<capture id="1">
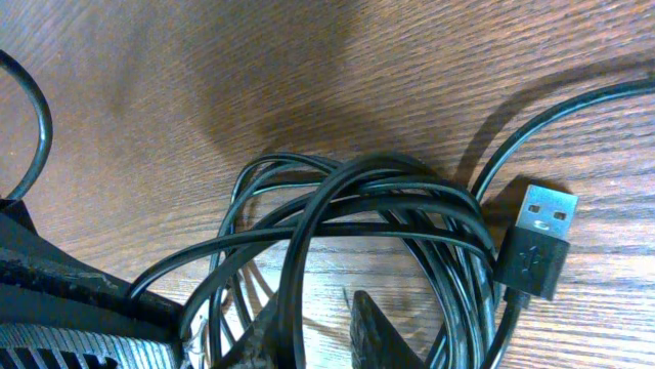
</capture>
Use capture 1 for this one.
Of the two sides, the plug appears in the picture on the right.
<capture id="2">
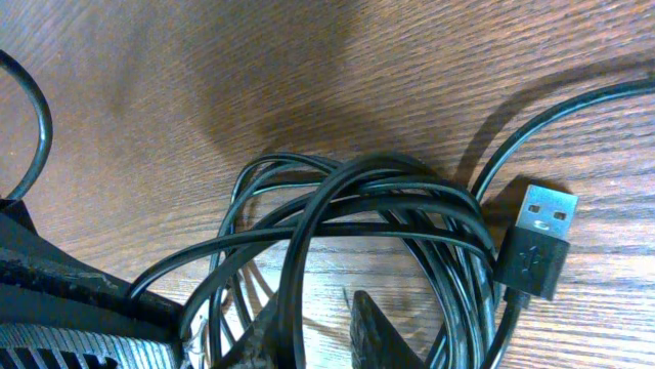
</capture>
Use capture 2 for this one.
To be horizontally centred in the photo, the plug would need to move left.
